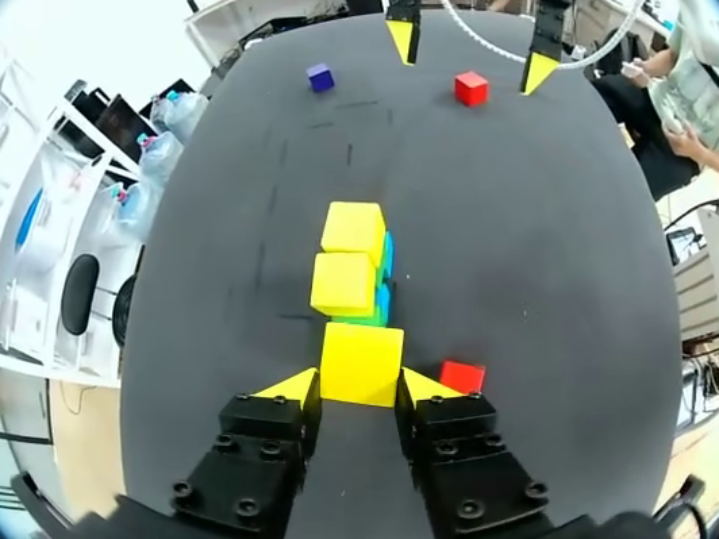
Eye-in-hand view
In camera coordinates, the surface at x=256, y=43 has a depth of 49.8 centimeters.
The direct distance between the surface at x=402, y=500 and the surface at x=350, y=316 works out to 16.5 centimeters.
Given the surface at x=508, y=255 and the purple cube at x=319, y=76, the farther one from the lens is the purple cube at x=319, y=76.
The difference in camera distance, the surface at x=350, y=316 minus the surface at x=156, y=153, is -89.6 centimeters.
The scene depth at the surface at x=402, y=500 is 17.3 centimeters.
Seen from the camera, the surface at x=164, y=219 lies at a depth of 33.2 centimeters.
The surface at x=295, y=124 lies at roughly 33.4 centimeters from the camera.
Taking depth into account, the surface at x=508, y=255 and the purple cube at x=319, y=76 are 33.5 centimeters apart.
